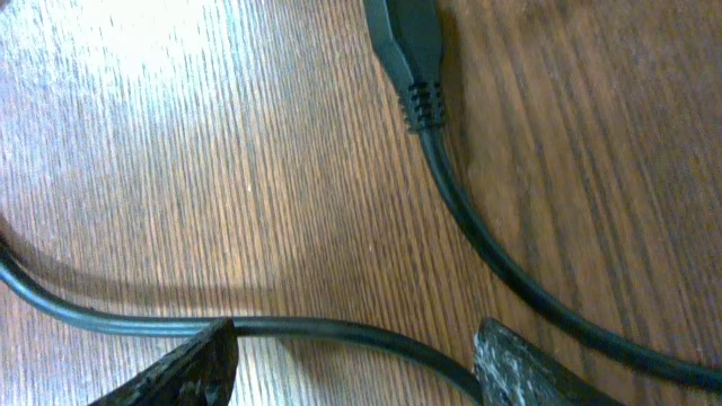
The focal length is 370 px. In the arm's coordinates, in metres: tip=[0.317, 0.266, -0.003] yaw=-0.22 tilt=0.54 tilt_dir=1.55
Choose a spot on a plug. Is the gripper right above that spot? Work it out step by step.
Plug: pixel (404, 21)
Where the gripper would land: (360, 327)
Offset right in the image ≈ 0.011 m
Offset up in the image ≈ 0.087 m
Image right, in the arm's axes = (cos(yaw), sin(yaw)) = (cos(-0.22), sin(-0.22)) = (0.976, -0.218)
Image up, in the arm's axes = (-sin(yaw), cos(yaw)) = (0.218, 0.976)
Move = offset right × image right + offset up × image up = 0.011 × (0.976, -0.218) + 0.087 × (0.218, 0.976) = (0.030, 0.083) m
Target = tip + move = (0.317, 0.266) + (0.030, 0.083) = (0.347, 0.349) m
Length of the move = √(0.030² + 0.083²) = 0.088 m
Lined up (within 0.02 m)? 0.088 ≥ 0.02, so no
